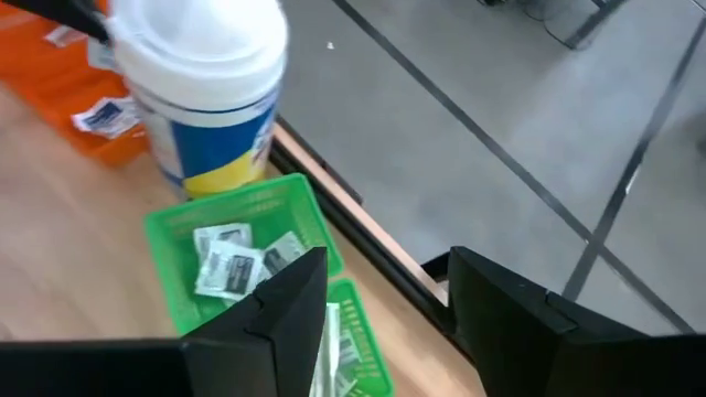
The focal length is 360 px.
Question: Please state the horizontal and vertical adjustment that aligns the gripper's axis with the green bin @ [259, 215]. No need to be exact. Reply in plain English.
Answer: In the gripper's own frame, pointing the fingers straight at the green bin @ [259, 215] calls for a shift of 12 centimeters to the left and 10 centimeters down.

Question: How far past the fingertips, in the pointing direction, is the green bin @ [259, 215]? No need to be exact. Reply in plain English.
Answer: Ignoring sideways offset, the green bin @ [259, 215] is ahead of the fingertips along the gripper's axis by 26 centimeters.

